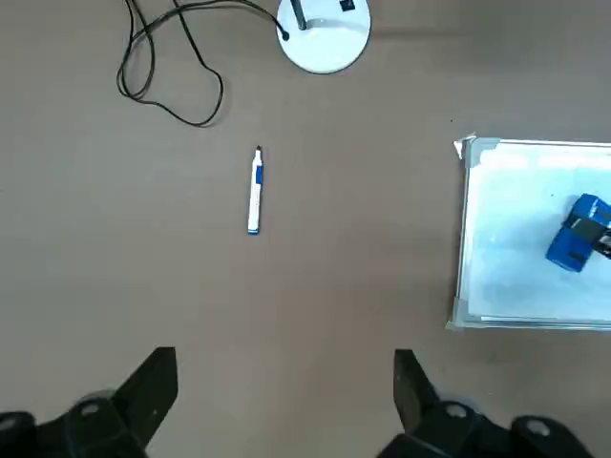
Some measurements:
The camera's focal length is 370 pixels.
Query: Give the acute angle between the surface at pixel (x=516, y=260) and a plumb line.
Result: About 89 deg
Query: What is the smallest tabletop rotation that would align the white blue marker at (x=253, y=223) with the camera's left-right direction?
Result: About 85 deg
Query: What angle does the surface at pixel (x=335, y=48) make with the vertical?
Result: About 86 deg
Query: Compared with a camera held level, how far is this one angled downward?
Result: About 85 deg
